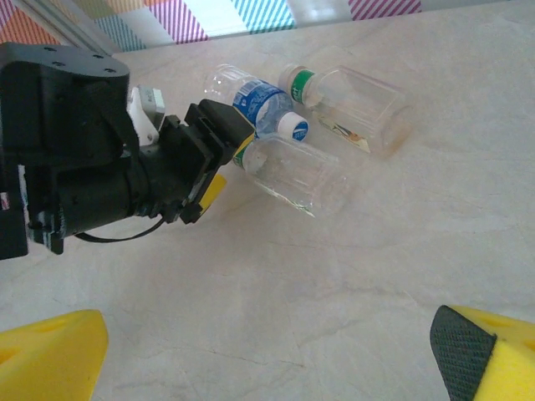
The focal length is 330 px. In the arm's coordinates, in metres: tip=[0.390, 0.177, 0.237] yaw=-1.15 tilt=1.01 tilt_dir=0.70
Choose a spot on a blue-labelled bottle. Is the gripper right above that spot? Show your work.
Blue-labelled bottle: pixel (255, 100)
Going straight down, the gripper lands at: (378, 359)
Offset right in the picture: about -0.080 m
Offset up in the picture: about 0.262 m
Picture right, in the arm's axes = (cos(yaw), sin(yaw)) = (cos(-1.15), sin(-1.15)) = (0.408, -0.913)
Picture up, in the arm's axes = (-sin(yaw), cos(yaw)) = (0.913, 0.408)
Move = offset right * picture right + offset up * picture up = -0.080 * (0.408, -0.913) + 0.262 * (0.913, 0.408) = (0.207, 0.180) m
New position = tip + move = (0.390, 0.177) + (0.207, 0.180) = (0.597, 0.357) m
Distance to move = sqrt(0.207^2 + 0.180^2) = 0.274 m
Lined up (within 0.02 m)? 0.274 >= 0.02, so no
